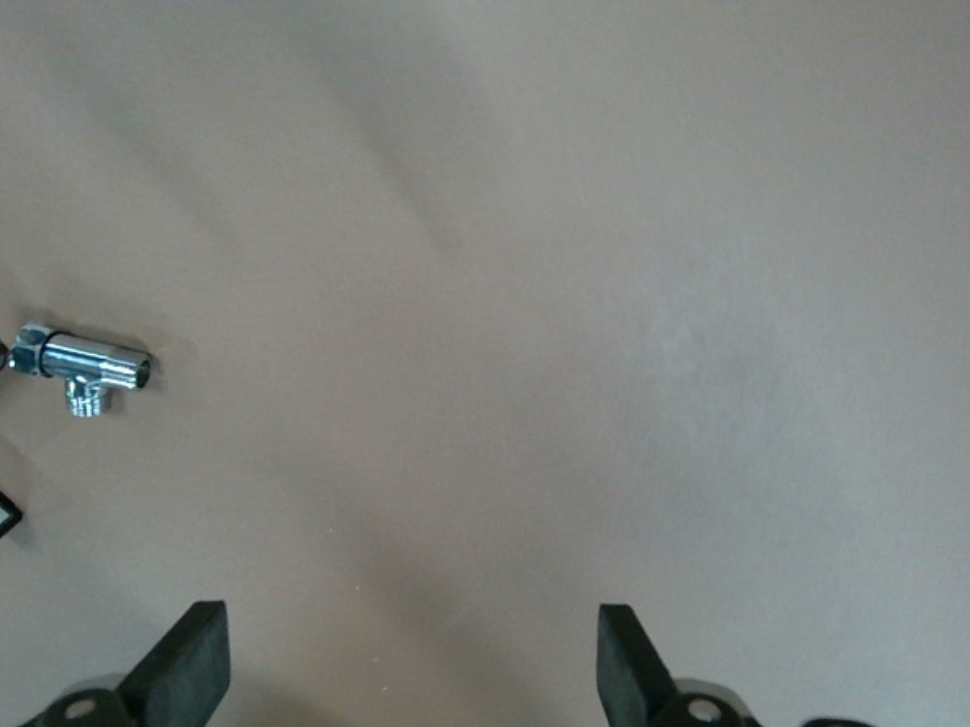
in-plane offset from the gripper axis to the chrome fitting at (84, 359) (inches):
left by 6.5, up by 2.7
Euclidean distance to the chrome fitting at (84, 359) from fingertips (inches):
8.9
